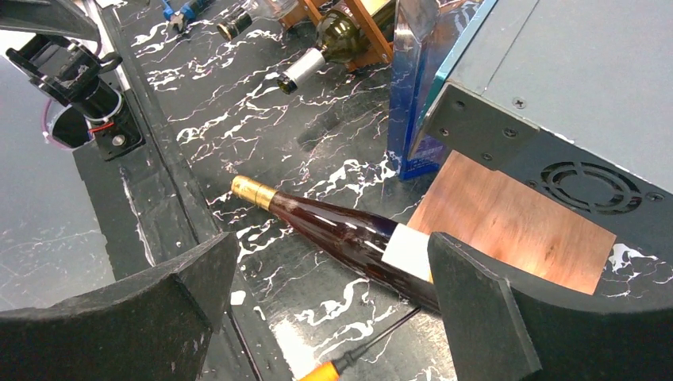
**How far and in which direction is the wine bottle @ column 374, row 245 from the gripper's fingertips? Give it as x, y, z in cm using camera axes x forward, y left, z up.**
23.4, -4.4, -3.8

